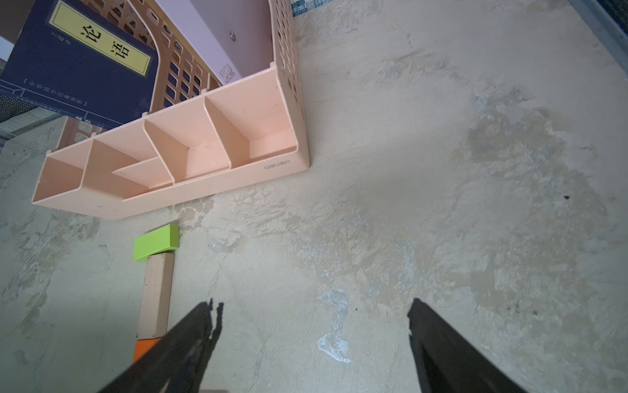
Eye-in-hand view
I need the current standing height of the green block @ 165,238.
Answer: 1.6 centimeters.
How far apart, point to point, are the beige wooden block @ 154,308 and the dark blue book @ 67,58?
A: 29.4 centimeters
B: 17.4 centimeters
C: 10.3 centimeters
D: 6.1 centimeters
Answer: A
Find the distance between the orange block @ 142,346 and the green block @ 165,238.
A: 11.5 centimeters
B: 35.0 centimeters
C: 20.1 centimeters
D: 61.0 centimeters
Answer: A
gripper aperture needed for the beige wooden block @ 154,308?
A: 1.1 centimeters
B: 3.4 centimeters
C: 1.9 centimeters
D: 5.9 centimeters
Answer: B
